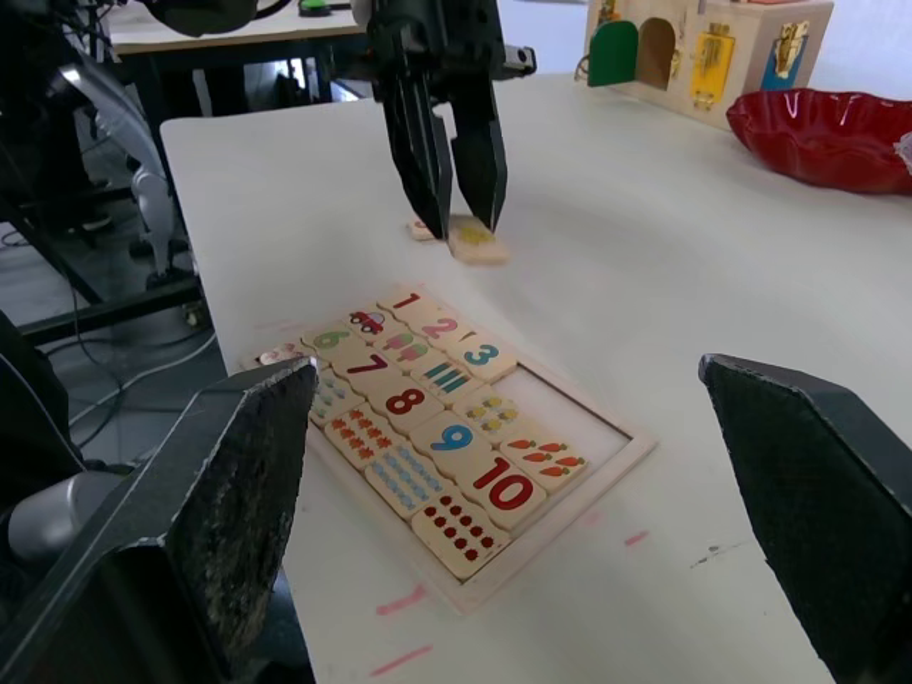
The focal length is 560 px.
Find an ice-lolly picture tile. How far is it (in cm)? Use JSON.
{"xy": [401, 473], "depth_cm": 25.6}
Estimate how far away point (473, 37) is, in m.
0.239
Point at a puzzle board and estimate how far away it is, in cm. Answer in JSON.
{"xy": [470, 452], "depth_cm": 26.6}
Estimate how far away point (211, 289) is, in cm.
39.4
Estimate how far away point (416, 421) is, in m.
0.282
